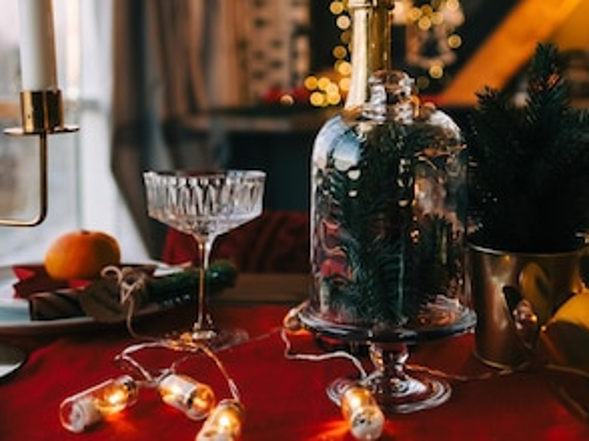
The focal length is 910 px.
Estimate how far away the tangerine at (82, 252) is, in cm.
120.4
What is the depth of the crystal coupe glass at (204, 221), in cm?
104.6
